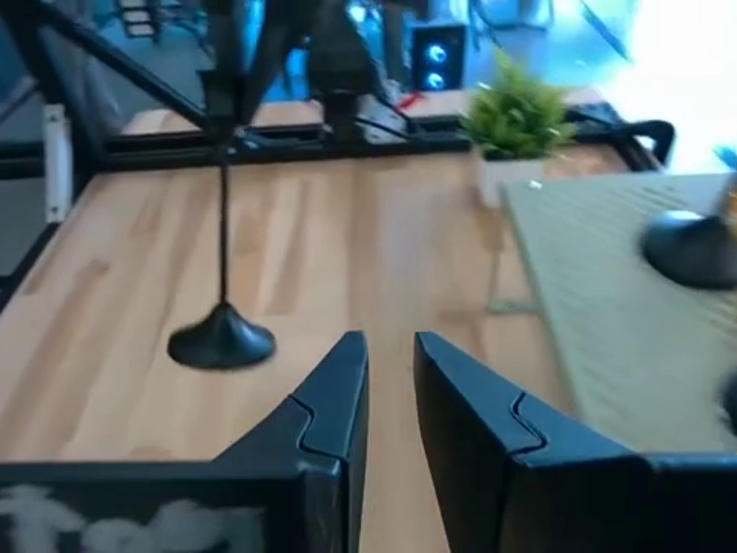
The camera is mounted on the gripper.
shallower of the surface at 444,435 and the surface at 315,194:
surface at 444,435
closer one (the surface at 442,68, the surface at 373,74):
surface at 373,74
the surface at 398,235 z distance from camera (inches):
23
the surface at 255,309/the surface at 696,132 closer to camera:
surface at 255,309
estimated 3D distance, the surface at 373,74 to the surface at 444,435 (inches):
24
